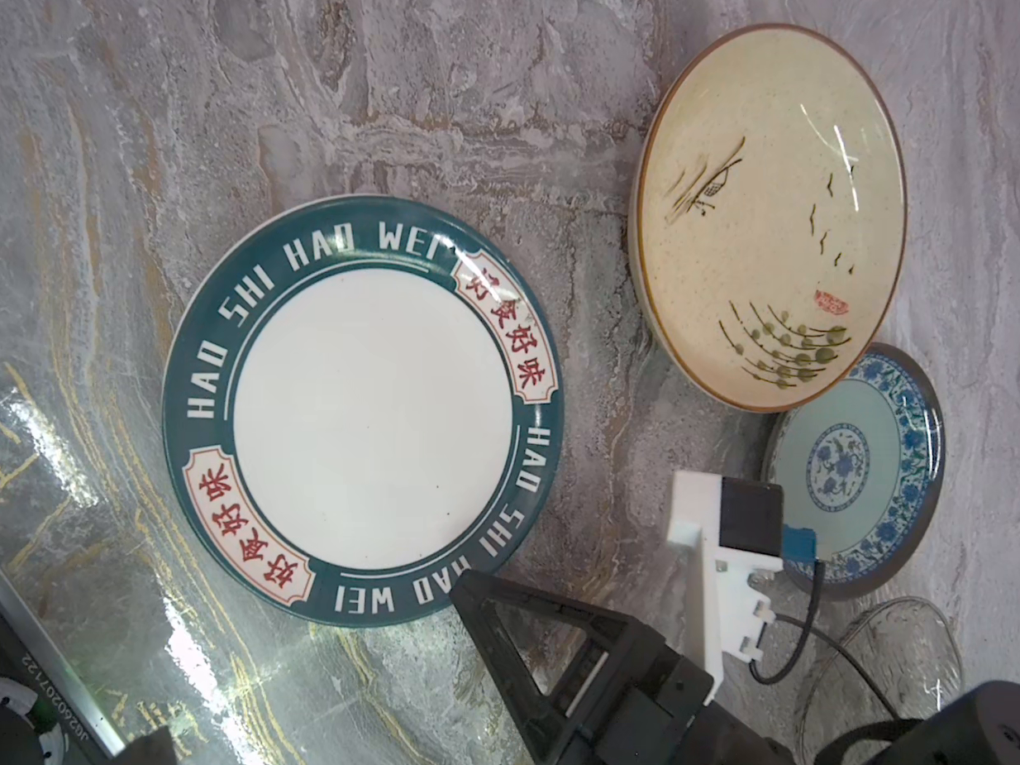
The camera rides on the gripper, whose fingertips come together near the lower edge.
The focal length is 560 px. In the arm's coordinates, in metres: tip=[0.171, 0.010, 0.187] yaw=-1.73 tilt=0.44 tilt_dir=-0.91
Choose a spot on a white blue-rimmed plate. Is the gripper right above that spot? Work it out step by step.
White blue-rimmed plate: pixel (363, 394)
Where the gripper would land: (318, 501)
Error right in the image: about 0.023 m
Error up in the image: about 0.046 m
Image right, in the arm's axes = (cos(yaw), sin(yaw)) = (cos(-1.73), sin(-1.73)) = (-0.159, -0.987)
Image up, in the arm's axes = (-sin(yaw), cos(yaw)) = (0.987, -0.159)
Move = error right * image right + error up * image up = 0.023 * (-0.159, -0.987) + 0.046 * (0.987, -0.159) = (0.042, -0.030) m
New position = tip + move = (0.171, 0.010) + (0.042, -0.030) = (0.213, -0.020) m
Length of the move = sqrt(0.042^2 + (-0.030)^2) = 0.052 m
Lined up (within 0.02 m)? 0.052 >= 0.02, so no
